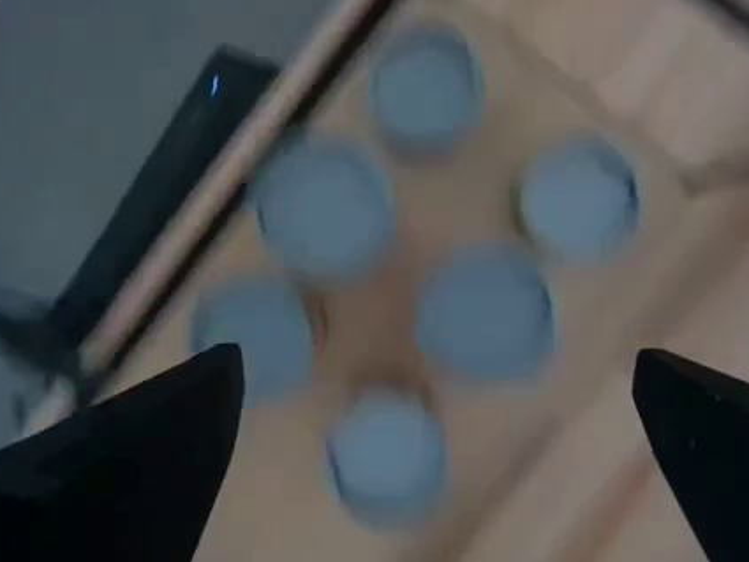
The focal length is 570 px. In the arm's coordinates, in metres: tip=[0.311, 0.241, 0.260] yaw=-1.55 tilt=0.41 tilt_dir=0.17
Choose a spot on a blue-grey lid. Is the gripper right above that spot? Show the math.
Blue-grey lid: at (485, 321)
Spot straight below the gripper: (446, 343)
Gap right in the image: about 0.017 m
Gap up in the image: about 0.010 m
Image right, in the arm's axes = (cos(yaw), sin(yaw)) = (cos(-1.55), sin(-1.55)) = (0.021, -1.000)
Image up, in the arm's axes = (-sin(yaw), cos(yaw)) = (1.000, 0.021)
Move = gap right * image right + gap up * image up = 0.017 * (0.021, -1.000) + 0.010 * (1.000, 0.021) = (0.010, -0.017) m
Target = tip + move = (0.311, 0.241) + (0.010, -0.017) = (0.321, 0.224) m
Distance to move = sqrt(0.010^2 + (-0.017)^2) = 0.01972 m
Lined up (within 0.02 m)? 0.01972 < 0.02, so yes
